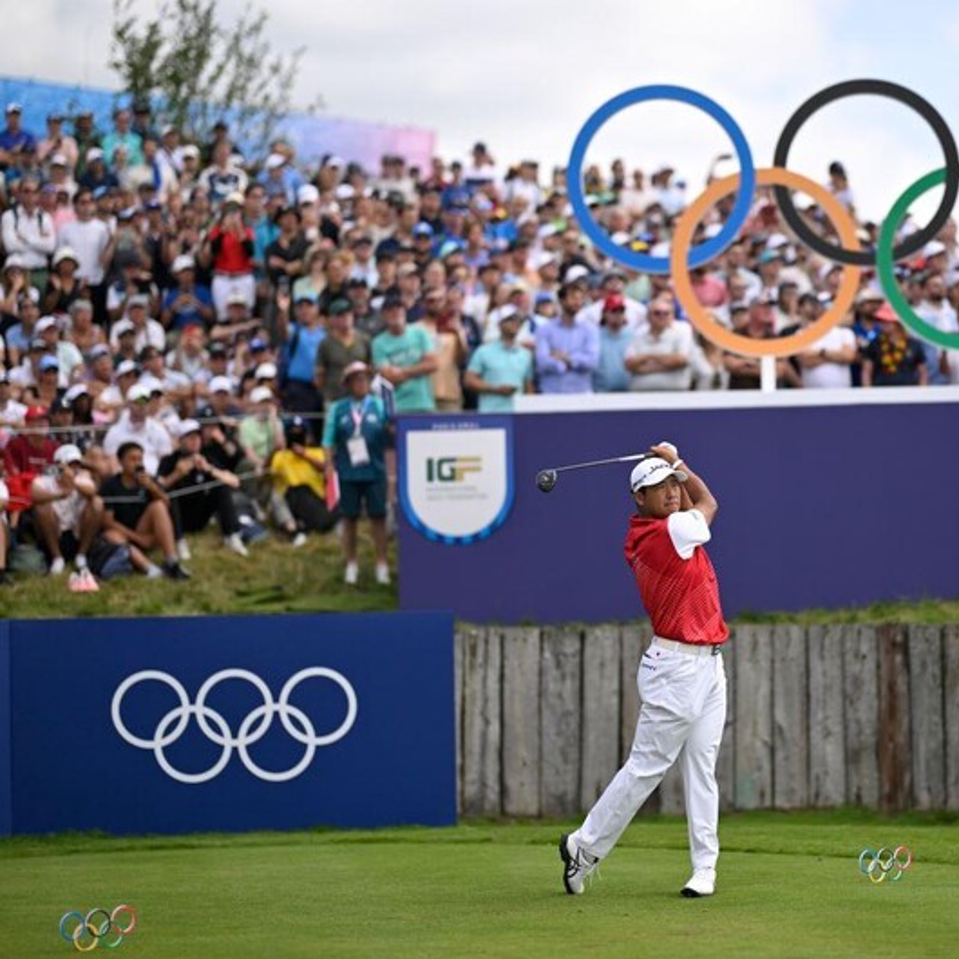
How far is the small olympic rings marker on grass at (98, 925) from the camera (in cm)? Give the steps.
Opposite edges: (58, 932), (137, 922)
Physical span ≈ 37.9 cm
Span in the image = sqrt((137 - 58)^2 + (932 - 922)^2) = 80 px
Focal length ≈ 2170 px
Distance = focal length * physical span / span in the image = 2170 * 37.9 / 80 = 1028.0 cm
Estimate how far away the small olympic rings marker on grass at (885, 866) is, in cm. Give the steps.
Opposite edges: (857, 864), (913, 859)
Physical span ≈ 32.3 cm
Span in the image = sqrt((913 - 857)^2 + (864 - 859)^2) = 56 px
Distance = focal length * physical span / span in the image = 2170 * 32.3 / 56 = 1251.6 cm
